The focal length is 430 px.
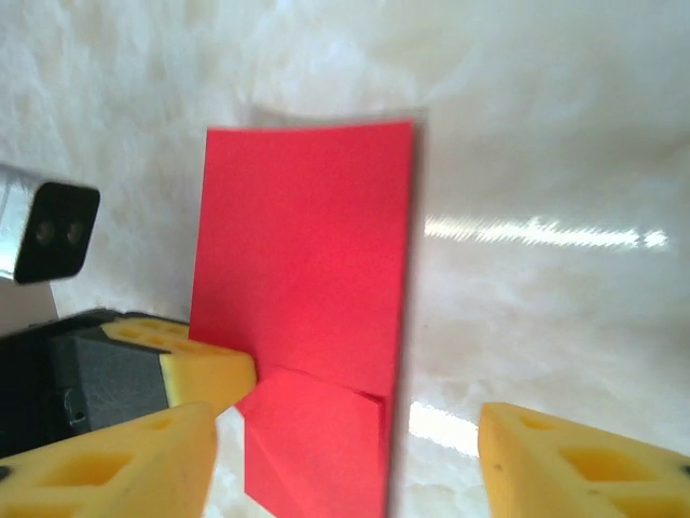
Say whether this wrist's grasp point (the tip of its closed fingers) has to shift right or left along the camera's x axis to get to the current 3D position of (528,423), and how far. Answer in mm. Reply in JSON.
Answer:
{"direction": "right", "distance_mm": 34}

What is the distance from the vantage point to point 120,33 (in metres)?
0.263

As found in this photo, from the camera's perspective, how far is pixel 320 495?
0.184m

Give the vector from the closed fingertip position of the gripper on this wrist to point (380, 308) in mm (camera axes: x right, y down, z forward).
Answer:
(12, -19, 61)

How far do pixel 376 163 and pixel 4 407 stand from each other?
15.1cm

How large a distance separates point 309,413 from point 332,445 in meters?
0.015

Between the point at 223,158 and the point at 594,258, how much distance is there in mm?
149

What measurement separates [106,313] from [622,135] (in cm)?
22.2

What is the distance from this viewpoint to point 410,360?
15.3 cm

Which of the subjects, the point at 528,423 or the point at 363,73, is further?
the point at 363,73

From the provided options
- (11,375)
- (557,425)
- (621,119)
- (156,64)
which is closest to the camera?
(557,425)

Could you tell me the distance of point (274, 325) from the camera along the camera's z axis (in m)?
0.177

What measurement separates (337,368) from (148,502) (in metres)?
0.104

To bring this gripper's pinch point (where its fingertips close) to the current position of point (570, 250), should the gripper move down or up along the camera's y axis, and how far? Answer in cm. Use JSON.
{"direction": "up", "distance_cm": 3.9}

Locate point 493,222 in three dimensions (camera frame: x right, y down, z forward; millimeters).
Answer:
(46, -13, 131)

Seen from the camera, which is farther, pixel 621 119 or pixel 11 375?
pixel 11 375

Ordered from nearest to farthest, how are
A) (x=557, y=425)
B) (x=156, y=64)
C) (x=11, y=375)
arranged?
(x=557, y=425), (x=11, y=375), (x=156, y=64)

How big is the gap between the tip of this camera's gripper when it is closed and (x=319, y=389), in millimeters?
79

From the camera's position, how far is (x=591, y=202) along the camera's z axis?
0.113 metres

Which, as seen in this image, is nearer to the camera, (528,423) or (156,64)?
(528,423)

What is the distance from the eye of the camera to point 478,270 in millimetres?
135

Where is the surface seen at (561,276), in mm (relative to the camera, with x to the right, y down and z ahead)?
(61, 4, 120)

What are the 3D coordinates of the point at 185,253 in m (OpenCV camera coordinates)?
(-0.090, -0.006, 0.240)

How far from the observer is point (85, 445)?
71 millimetres

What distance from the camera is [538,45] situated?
0.118 metres

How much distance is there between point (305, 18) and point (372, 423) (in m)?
0.161

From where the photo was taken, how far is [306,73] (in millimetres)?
171
